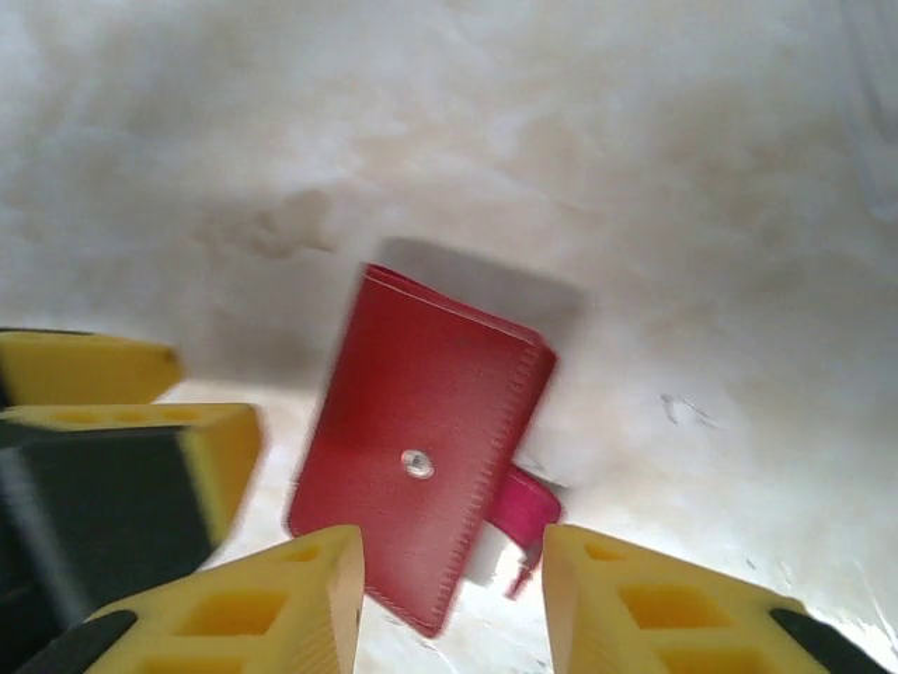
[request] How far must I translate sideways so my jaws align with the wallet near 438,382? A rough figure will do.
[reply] Left: 4 mm.
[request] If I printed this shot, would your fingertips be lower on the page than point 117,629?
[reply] No.
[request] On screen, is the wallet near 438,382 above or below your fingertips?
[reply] Above.
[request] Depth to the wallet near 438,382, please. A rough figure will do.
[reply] About 170 mm.
